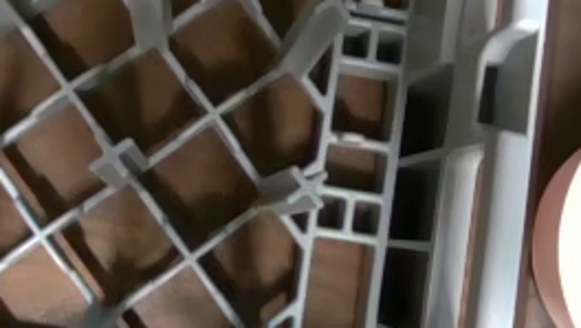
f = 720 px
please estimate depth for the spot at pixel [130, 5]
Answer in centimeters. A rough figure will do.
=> 22 cm
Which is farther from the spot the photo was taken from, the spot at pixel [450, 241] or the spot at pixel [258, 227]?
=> The spot at pixel [258, 227]
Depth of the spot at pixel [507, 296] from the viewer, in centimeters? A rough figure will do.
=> 19 cm
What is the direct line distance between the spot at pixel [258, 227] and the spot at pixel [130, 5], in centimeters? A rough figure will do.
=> 10 cm
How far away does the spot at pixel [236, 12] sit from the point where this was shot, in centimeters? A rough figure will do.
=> 28 cm
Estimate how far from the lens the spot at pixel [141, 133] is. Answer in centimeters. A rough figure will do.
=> 28 cm
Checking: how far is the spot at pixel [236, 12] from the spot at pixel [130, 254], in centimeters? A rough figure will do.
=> 10 cm
